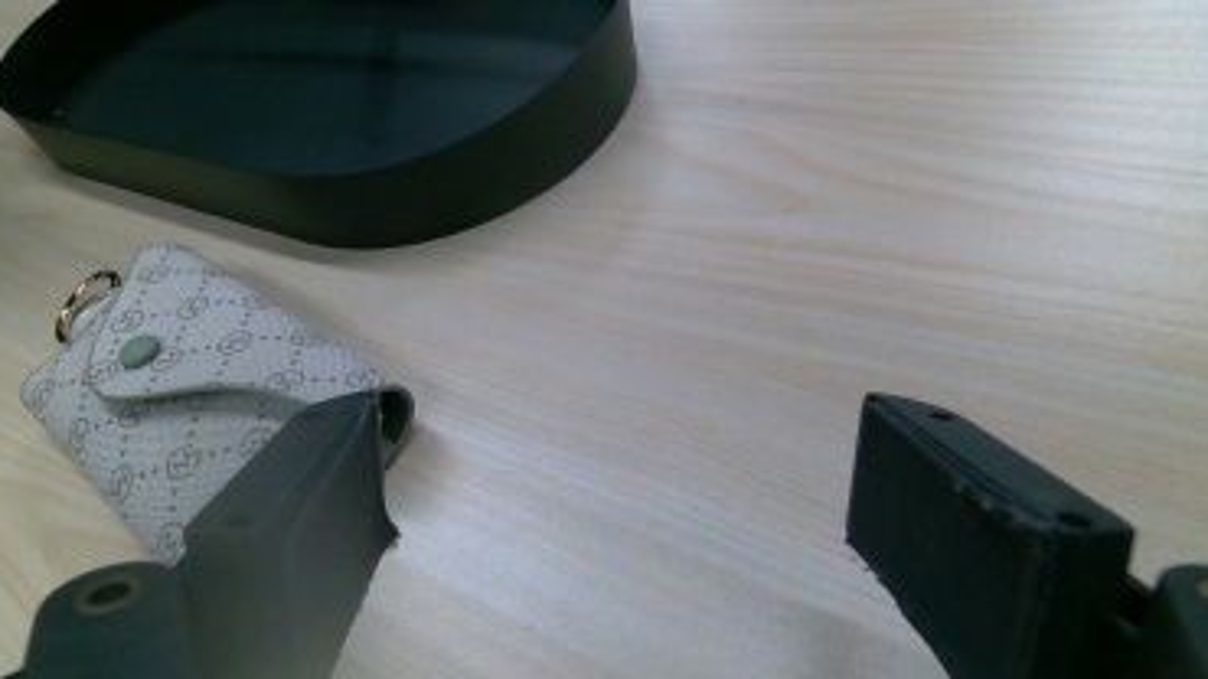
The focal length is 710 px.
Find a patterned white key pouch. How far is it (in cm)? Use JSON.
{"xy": [187, 367], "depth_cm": 17.0}
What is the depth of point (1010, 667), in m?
0.068
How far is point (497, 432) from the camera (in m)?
0.173
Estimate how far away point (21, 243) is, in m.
0.277
